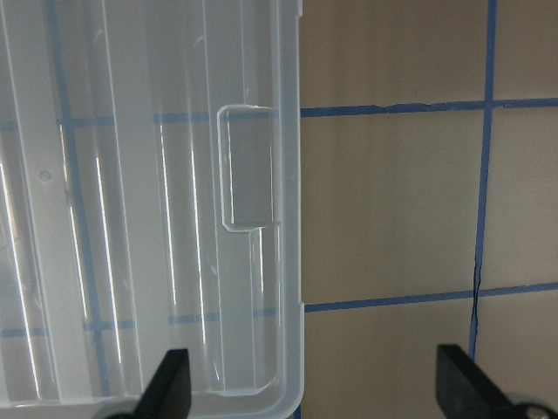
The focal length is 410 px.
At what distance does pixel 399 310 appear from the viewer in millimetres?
525

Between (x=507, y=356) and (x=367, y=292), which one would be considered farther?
(x=507, y=356)

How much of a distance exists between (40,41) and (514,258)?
611 mm

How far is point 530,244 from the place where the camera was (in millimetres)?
524

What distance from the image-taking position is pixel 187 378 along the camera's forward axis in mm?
141

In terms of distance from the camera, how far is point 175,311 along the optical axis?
0.495 m

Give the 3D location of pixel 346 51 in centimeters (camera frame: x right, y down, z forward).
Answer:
(7.3, -17.4, 44.9)

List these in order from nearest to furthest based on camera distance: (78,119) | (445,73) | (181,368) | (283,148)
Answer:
1. (181,368)
2. (283,148)
3. (78,119)
4. (445,73)

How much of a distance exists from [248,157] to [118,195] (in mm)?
154

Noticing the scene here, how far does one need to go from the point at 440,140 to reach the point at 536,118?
12.2 centimetres

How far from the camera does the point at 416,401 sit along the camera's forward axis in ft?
1.832

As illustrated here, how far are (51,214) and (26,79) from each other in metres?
0.145

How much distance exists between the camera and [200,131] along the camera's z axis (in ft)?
1.483

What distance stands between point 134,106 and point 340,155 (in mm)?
236

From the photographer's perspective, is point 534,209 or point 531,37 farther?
point 534,209

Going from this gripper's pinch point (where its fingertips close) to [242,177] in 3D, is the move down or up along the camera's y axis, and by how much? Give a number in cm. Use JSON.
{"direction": "up", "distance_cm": 9.4}

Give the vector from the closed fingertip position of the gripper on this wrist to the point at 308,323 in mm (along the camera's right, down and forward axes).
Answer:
(23, 87, 357)

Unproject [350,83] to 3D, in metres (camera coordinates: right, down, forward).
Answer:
(0.079, -0.142, 0.457)

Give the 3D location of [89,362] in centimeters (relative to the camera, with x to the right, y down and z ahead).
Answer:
(-23.5, 18.8, 49.6)

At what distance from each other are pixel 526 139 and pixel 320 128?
0.835 ft

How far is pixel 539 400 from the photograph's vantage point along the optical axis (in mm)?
580

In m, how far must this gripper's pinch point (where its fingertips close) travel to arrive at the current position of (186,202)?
0.337

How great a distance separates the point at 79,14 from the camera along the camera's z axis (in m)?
0.414

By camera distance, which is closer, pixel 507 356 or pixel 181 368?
pixel 181 368

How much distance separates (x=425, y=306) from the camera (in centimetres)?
52.8

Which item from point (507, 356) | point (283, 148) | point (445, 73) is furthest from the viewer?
point (507, 356)

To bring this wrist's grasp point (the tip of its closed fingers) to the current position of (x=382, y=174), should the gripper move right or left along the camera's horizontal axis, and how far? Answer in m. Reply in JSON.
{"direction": "right", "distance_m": 0.109}
